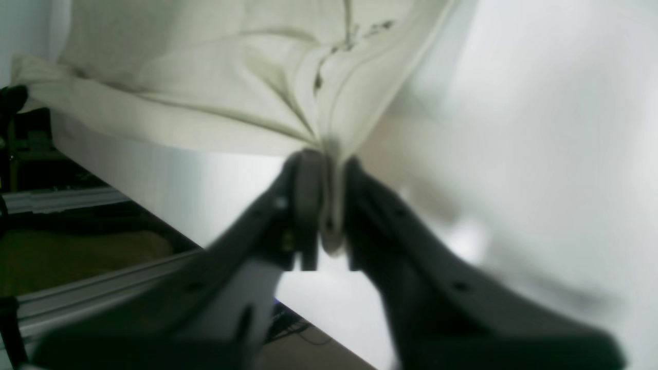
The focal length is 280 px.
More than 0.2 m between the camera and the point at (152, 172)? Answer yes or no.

yes

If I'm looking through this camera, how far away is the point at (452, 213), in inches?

~5.9 in

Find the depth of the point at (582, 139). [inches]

~4.6 in

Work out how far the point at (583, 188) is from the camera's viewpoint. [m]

~0.117 m

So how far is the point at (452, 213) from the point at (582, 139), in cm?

~6.3 cm

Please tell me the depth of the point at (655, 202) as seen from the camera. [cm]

~10.4 cm

